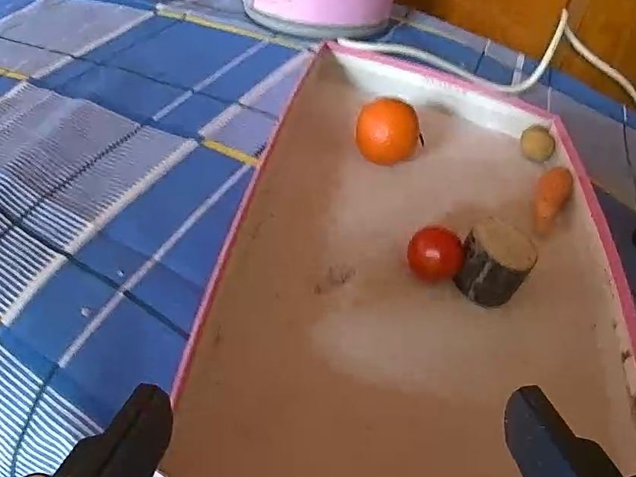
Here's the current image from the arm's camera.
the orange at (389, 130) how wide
35 mm
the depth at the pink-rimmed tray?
171 mm
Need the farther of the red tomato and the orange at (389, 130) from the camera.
The orange
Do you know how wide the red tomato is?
25 mm
